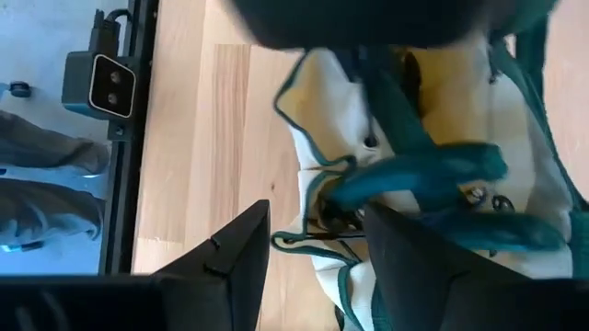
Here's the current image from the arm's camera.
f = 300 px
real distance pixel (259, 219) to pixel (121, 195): 23.6 cm
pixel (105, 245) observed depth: 26.9 cm
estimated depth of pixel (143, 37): 28.1 cm
